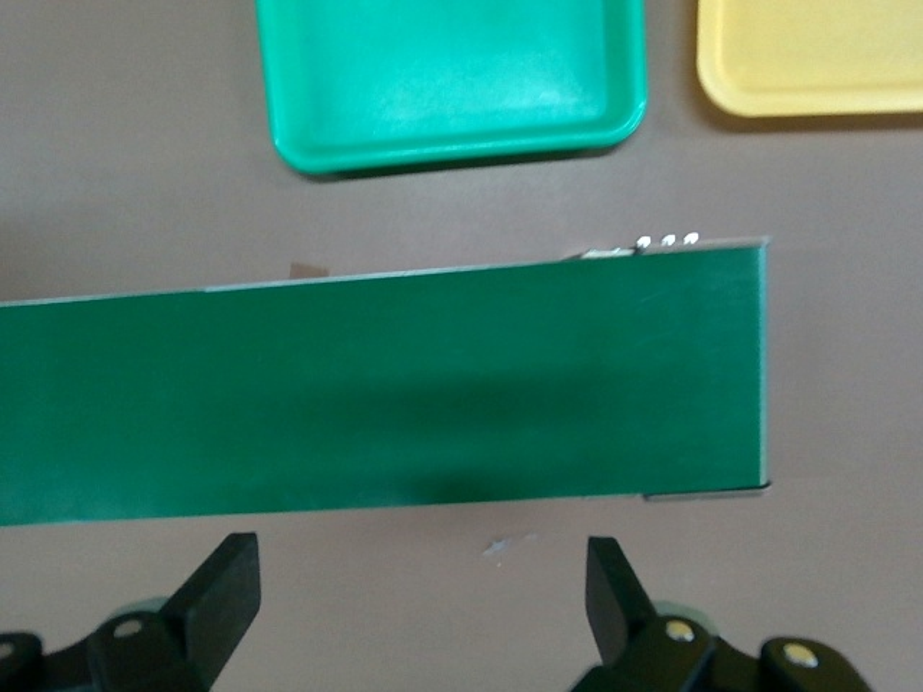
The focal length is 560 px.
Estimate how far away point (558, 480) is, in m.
0.35
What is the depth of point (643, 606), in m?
0.12
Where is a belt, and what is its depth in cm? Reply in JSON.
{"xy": [375, 382], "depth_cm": 35.0}
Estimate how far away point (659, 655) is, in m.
0.10
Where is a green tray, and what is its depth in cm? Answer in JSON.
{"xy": [447, 72], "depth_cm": 38.8}
